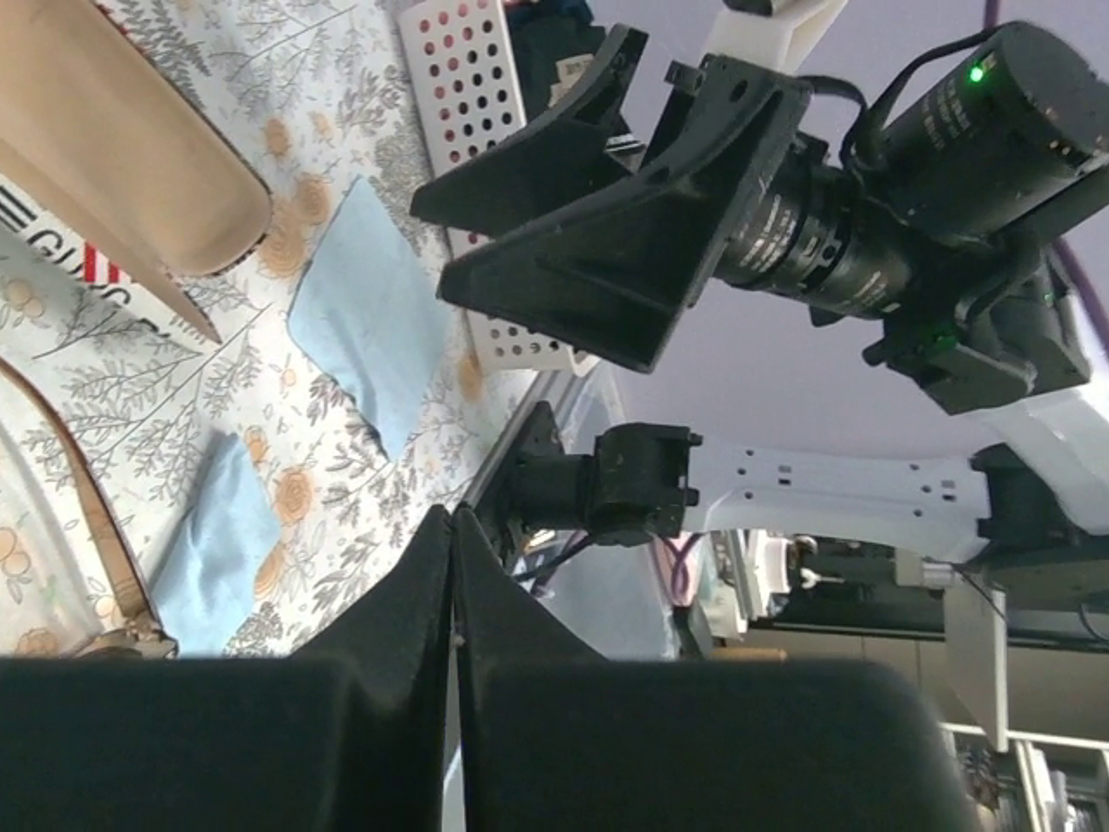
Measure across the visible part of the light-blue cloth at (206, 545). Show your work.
True size ≈ 4.2 cm
Edge pixels: (175, 532), (258, 568)
Size in pixels = √((258 − 175)² + (568 − 532)²) = 90 px
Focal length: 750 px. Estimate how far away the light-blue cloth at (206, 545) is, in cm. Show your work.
Distance from the camera = focal length × true size / size in pixels = 750 × 4.2 / 90 = 35.0 cm
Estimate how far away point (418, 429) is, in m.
0.518
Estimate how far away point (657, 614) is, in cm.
99.4
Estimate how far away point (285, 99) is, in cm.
42.1
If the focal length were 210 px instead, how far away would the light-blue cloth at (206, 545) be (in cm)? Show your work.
Distance from the camera = focal length × true size / size in pixels = 210 × 4.2 / 90 = 9.8 cm
